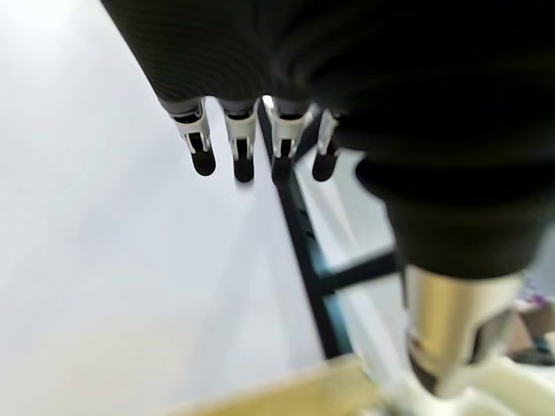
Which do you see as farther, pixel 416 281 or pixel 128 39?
pixel 416 281

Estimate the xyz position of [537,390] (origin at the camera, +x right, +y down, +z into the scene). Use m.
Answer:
(0.178, 0.118, 0.189)

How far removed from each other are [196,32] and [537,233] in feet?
0.290

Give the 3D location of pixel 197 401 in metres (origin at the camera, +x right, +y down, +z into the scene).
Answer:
(-0.066, 0.133, 0.203)

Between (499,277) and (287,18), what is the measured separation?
3.27 inches

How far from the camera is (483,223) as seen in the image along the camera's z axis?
0.058 metres

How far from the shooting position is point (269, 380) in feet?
0.784

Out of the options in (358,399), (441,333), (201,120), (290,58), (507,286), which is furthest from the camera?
(358,399)

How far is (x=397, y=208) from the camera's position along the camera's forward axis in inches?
2.70

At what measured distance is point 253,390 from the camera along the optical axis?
0.745ft

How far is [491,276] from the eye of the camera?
0.076 meters

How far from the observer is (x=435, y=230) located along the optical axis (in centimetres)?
6.7

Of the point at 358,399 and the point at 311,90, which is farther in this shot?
the point at 358,399

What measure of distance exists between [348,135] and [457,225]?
0.032m

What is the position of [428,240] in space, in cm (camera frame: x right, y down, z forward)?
(3.7, 0.4, 7.0)

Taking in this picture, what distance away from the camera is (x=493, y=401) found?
0.643 feet

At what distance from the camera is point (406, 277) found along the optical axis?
9.3 cm

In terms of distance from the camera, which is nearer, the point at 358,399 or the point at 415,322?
the point at 415,322

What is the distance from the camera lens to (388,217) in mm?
74

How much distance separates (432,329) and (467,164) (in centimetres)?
7.6

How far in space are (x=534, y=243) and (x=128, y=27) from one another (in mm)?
106

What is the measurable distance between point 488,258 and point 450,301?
0.082 ft

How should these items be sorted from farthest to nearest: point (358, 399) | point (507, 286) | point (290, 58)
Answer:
point (358, 399) → point (507, 286) → point (290, 58)
